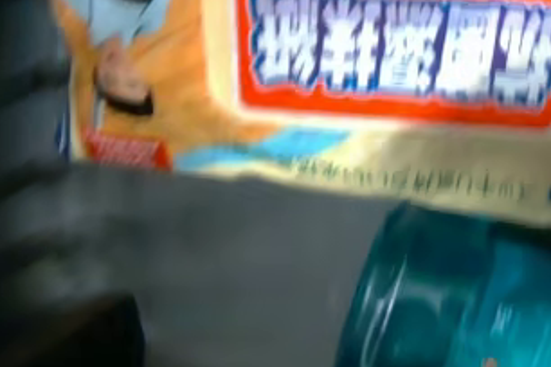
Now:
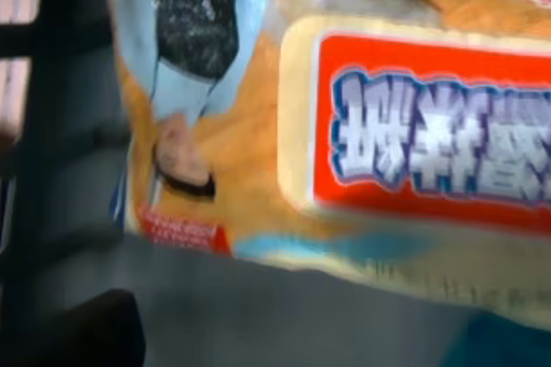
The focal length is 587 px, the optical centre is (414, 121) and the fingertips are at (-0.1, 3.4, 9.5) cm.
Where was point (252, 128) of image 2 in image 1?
[182, 44]
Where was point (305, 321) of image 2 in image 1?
[246, 233]
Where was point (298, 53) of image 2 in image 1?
out of view
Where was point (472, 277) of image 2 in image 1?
[383, 169]
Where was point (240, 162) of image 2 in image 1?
[173, 76]
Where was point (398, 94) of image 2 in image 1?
[305, 6]
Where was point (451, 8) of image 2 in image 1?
out of view
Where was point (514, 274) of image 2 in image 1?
[416, 162]
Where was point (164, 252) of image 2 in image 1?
[110, 178]
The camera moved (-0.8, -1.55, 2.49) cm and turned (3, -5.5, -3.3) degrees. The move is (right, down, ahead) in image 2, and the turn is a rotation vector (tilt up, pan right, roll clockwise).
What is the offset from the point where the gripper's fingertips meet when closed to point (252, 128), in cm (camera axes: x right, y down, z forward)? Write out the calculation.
Match in image 1: (182, 44)
Lens distortion: small
Without the rotation = (182, 44) rotated by (-3, 5.5, 3.3) degrees = (250, 66)
Disparity in y = 66 - 128 = -62 px
Pixels from centre = 66 - 121 = -55 px
Depth = (focal length * move down - pixels from centre * move ahead) / disparity = (587 * (-1.55) - (-55) * 2.49) / (-62) = (-909.85 - (-136.95)) / (-62) = -772.9 / (-62) = 12.5 cm
Right of the camera = (x - centre x) * depth / focal length = (252 - 414) * 12.5 / 587 = -3.4 cm
Down from the camera = (y - centre y) * depth / focal length = (128 - 121) * 12.5 / 587 = 0.1 cm
Offset = (right, down, depth) - fingertips = (-3.4, 0.1, 12.5) - (-0.1, 3.4, 9.5) = (-3.3, -3.3, 3.0) cm
Between the fingers? no
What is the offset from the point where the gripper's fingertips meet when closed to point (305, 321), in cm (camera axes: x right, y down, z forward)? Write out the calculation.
Match in image 1: (246, 233)
Lens distortion: small
Without the rotation = (246, 233) rotated by (-3, 5.5, 3.3) degrees = (297, 254)
Disparity in y = 254 - 321 = -67 px
Pixels from centre = 254 - 121 = 133 px
Depth = (focal length * move down - pixels from centre * move ahead) / disparity = (587 * (-1.55) - 133 * 2.49) / (-67) = (-909.85 - 331.17) / (-67) = -1241.02 / (-67) = 18.5 cm
Right of the camera = (x - centre x) * depth / focal length = (305 - 414) * 18.5 / 587 = -3.4 cm
Down from the camera = (y - centre y) * depth / focal length = (321 - 121) * 18.5 / 587 = 6.3 cm
Offset = (right, down, depth) - fingertips = (-3.4, 6.3, 18.5) - (-0.1, 3.4, 9.5) = (-3.3, 2.9, 9.0) cm
Between the fingers? no
